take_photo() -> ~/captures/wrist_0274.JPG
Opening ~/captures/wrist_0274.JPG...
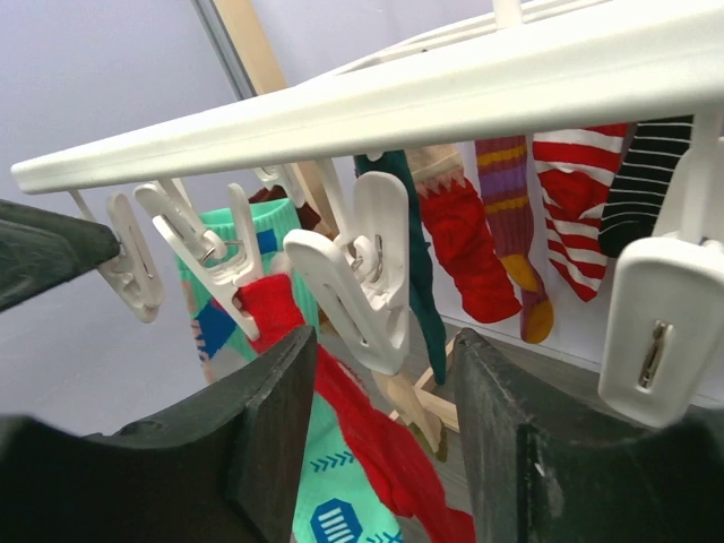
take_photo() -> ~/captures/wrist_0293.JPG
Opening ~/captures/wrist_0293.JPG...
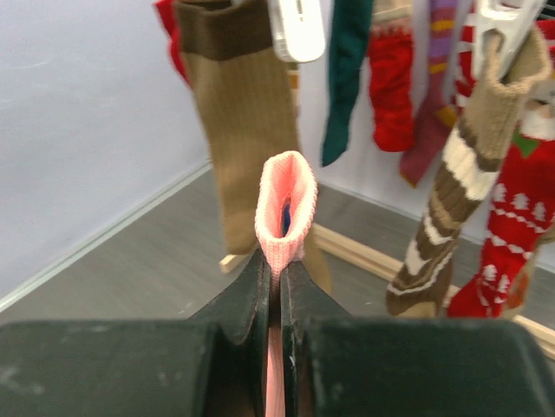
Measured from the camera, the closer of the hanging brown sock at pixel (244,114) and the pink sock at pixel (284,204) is the pink sock.
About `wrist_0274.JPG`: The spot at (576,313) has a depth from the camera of 23.1 inches.
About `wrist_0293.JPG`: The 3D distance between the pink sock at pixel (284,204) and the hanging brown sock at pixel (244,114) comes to 4.9 inches.
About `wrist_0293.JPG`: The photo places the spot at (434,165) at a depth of 24.0 inches.
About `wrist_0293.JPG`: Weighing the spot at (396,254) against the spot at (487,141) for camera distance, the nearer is the spot at (487,141).
